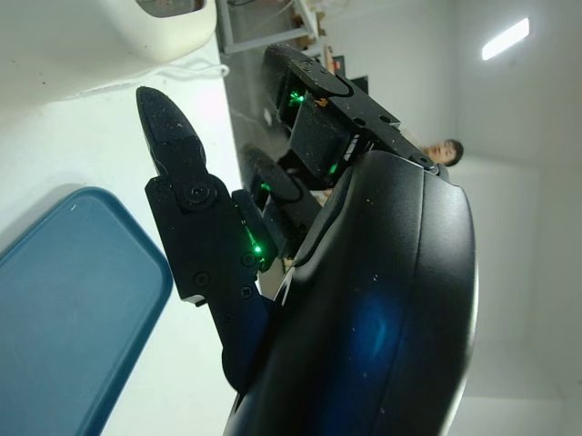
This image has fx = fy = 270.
distance camera the surface at (566, 358)
297.1 cm
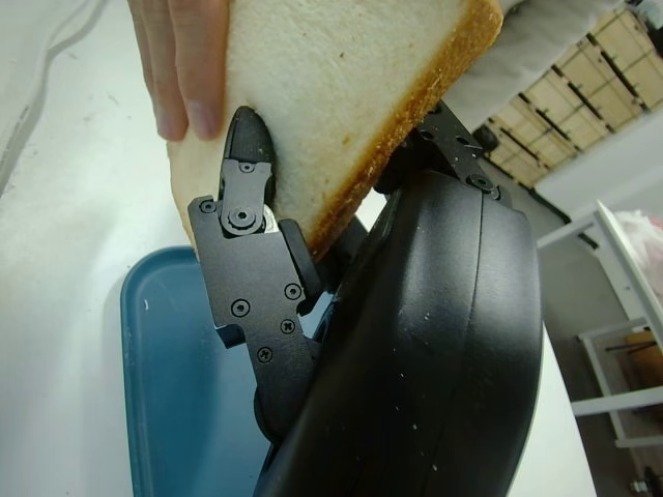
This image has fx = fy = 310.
distance camera the surface at (449, 281)
6.2 cm
